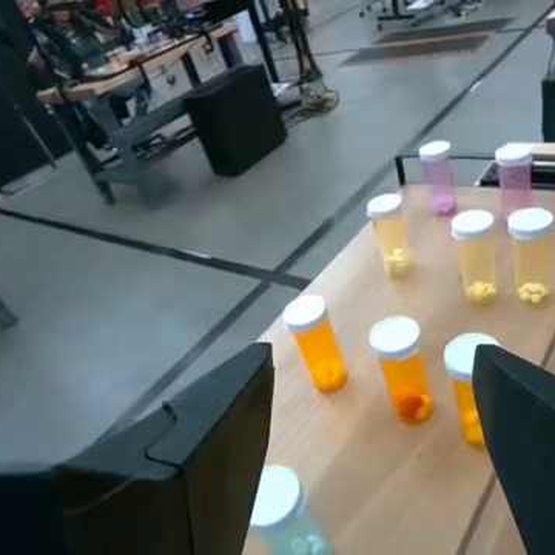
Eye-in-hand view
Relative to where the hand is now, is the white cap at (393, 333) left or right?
Right.
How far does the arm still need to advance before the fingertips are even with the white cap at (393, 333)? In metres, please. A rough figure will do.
0.13 meters.
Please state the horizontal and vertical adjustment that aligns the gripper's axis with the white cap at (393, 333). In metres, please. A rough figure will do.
Right by 0.02 meters; down by 0.06 meters.
